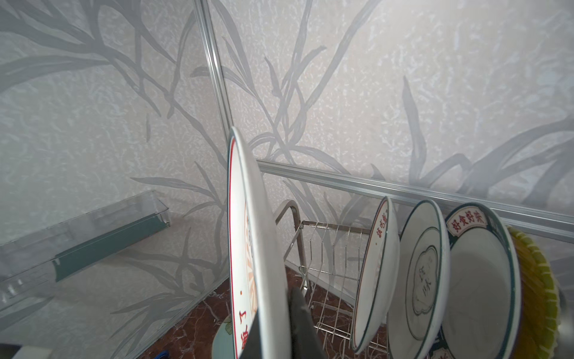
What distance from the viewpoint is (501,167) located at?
32.8cm

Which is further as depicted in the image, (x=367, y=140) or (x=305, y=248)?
(x=305, y=248)

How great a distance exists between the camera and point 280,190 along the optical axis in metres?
0.72

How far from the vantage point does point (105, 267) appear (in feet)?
1.87

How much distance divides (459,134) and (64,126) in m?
0.82

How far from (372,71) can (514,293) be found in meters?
0.37

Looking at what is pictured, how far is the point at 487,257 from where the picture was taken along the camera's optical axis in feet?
0.76

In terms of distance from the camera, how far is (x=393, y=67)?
1.228 feet

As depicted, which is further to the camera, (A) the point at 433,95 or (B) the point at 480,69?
(A) the point at 433,95

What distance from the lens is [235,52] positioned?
2.033ft

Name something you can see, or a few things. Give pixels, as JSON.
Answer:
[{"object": "orange sunburst", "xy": [248, 223]}]

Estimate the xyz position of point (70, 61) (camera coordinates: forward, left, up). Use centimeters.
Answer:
(45.6, 47.2, 25.5)

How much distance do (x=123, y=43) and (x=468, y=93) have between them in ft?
2.48

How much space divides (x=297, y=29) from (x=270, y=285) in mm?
541

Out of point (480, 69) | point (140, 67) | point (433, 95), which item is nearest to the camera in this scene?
point (480, 69)

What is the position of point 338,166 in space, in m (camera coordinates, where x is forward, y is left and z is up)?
(0.529, -0.154, 0.036)

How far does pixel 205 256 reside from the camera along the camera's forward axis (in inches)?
31.33

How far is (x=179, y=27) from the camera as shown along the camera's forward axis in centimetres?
60.6
